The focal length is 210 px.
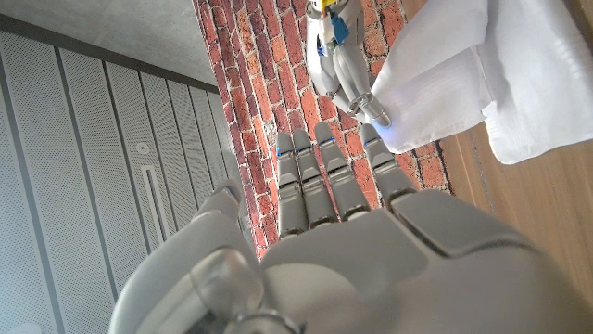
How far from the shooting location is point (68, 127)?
107.6cm

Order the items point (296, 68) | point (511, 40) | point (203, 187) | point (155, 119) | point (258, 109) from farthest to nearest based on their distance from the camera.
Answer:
point (203, 187) > point (155, 119) > point (258, 109) > point (296, 68) > point (511, 40)

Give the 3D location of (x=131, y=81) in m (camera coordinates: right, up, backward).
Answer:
(-1.089, 0.567, -1.396)

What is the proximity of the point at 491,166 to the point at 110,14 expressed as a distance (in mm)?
1694

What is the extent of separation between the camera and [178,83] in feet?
5.616

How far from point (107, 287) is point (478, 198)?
1582 millimetres

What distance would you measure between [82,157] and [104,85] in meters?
0.442

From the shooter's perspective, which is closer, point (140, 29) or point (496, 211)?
point (496, 211)

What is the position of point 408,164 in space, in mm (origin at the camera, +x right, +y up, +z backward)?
(394, 24, -699)

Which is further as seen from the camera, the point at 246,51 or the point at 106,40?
the point at 106,40

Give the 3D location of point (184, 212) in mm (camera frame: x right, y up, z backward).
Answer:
(-790, -275, -1522)

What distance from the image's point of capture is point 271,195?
97.5cm

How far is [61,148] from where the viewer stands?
1039 mm

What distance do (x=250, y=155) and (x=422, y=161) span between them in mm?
698

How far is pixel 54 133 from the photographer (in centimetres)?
102.9

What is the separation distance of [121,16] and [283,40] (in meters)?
0.983

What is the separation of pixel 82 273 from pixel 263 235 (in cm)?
90.1

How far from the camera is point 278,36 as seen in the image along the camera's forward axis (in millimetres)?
864

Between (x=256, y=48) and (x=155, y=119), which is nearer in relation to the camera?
(x=256, y=48)

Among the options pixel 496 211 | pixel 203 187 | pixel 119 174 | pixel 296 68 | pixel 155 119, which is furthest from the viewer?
pixel 203 187

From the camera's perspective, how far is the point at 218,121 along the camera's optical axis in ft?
6.608

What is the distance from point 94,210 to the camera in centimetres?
109.4

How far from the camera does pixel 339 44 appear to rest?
0.223 meters
